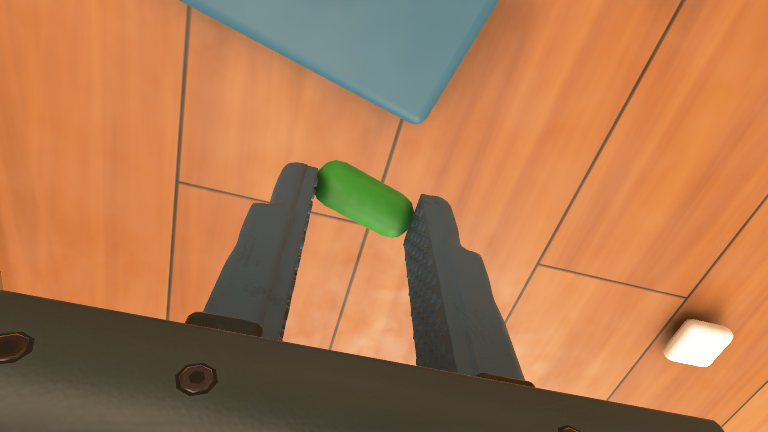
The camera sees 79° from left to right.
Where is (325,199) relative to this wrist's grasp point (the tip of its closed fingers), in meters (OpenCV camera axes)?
(-0.011, -0.002, -0.008)

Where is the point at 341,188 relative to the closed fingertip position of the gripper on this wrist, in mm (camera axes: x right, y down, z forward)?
(-6, -5, -10)

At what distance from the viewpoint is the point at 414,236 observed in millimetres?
142

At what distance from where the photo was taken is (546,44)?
268mm

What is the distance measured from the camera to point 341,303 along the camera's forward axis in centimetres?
36.2

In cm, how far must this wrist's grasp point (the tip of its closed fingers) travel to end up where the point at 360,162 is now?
15.3

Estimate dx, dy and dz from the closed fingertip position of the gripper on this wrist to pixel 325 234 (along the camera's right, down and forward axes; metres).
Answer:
(-0.034, 0.016, 0.177)

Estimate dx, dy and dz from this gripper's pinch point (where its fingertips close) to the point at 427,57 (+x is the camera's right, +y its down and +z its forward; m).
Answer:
(0.029, -0.077, 0.083)

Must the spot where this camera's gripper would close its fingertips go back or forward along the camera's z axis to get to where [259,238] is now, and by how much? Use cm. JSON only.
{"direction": "back", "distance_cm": 4.8}

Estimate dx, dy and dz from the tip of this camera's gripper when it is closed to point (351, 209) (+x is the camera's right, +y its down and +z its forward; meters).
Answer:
(-0.003, 0.001, -0.007)

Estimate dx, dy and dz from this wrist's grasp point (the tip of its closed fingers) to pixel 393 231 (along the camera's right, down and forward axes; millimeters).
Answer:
(10, 8, -3)

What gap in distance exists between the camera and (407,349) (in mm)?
389

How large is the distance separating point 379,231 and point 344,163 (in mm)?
24

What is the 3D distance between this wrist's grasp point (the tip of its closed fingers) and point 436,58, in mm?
118

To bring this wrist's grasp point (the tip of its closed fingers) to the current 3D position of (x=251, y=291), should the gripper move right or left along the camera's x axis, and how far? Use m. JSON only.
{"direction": "left", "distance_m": 0.018}

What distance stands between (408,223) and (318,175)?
1.27 inches

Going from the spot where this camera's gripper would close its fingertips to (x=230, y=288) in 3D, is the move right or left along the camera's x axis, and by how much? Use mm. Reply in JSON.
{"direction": "left", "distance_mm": 22}

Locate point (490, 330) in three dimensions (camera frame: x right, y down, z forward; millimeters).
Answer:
(23, 24, 99)

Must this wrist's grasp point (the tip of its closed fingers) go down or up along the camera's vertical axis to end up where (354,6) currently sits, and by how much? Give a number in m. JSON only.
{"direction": "up", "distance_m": 0.097}

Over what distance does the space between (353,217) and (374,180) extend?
0.044 ft
